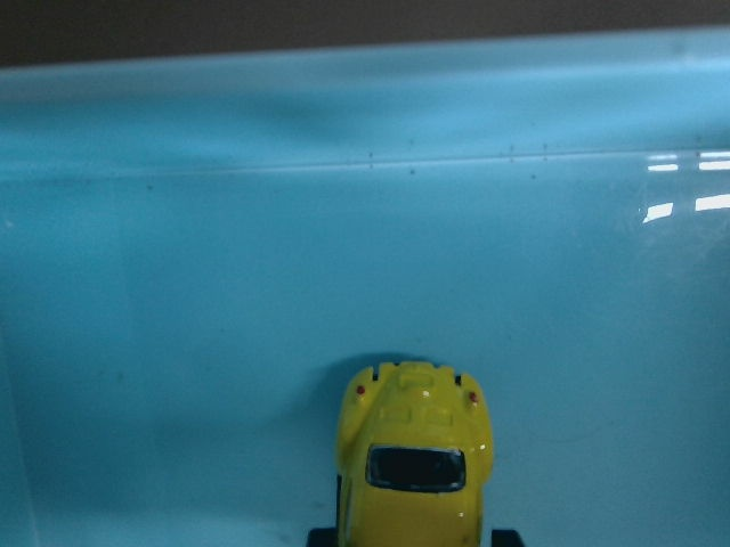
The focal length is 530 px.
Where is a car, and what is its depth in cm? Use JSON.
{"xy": [414, 430], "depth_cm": 13.8}
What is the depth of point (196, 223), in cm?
16.8
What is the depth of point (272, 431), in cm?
17.9
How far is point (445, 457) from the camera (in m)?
0.134
